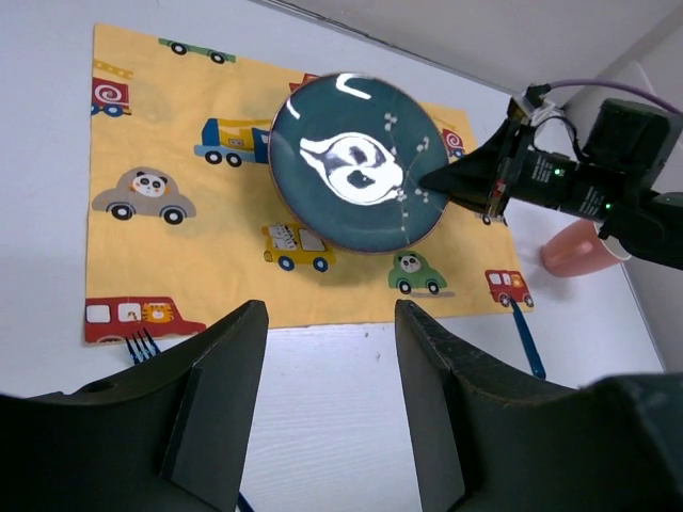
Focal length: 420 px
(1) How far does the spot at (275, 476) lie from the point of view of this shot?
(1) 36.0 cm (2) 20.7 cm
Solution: 1
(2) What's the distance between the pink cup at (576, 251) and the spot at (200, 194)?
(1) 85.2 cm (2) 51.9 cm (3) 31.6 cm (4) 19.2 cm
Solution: 2
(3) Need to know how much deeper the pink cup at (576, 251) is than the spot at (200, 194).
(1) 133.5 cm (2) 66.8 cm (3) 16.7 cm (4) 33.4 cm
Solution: 3
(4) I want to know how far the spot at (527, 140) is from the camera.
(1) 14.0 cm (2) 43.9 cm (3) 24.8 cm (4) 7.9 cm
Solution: 2
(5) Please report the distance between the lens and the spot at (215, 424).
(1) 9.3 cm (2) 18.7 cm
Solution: 1
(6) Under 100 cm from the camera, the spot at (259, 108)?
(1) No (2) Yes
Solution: 2
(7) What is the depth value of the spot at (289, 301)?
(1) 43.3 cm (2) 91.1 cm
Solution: 1
